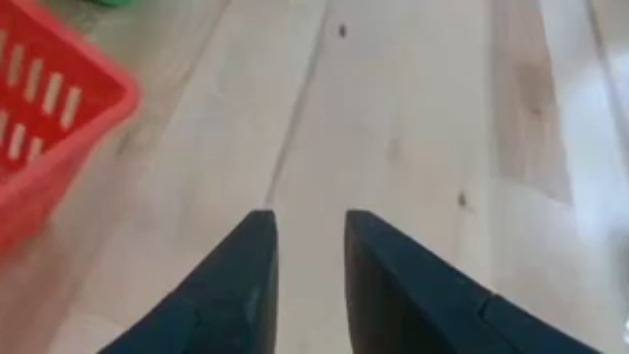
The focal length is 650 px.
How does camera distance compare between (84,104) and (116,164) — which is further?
(116,164)

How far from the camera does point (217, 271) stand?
0.081m

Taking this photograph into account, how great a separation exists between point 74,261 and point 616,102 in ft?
1.028

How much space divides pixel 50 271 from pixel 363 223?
0.118m

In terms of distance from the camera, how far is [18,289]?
176 millimetres

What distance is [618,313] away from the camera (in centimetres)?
26.7

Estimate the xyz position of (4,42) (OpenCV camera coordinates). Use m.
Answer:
(-0.086, -0.037, 0.170)

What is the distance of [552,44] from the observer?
15.44 inches

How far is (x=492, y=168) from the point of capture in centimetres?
29.4

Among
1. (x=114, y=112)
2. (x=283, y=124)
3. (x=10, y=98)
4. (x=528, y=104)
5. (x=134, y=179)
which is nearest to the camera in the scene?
(x=114, y=112)

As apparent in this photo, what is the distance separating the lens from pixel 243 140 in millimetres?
245

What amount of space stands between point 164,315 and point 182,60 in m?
0.204

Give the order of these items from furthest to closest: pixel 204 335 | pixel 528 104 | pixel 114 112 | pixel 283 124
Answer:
pixel 528 104 > pixel 283 124 > pixel 114 112 > pixel 204 335

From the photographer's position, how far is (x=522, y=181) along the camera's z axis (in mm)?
296

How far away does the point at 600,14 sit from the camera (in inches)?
17.61

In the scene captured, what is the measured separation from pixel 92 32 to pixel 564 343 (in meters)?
0.226

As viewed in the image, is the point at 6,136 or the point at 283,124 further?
the point at 283,124

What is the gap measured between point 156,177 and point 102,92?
2.34 inches

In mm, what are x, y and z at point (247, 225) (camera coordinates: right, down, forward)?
(-11, 7, 100)

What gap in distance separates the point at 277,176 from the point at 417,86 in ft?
0.341

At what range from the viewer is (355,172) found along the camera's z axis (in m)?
0.258

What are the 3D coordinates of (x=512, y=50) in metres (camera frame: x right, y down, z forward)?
(0.111, -0.072, 0.369)

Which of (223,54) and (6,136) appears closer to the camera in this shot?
(6,136)
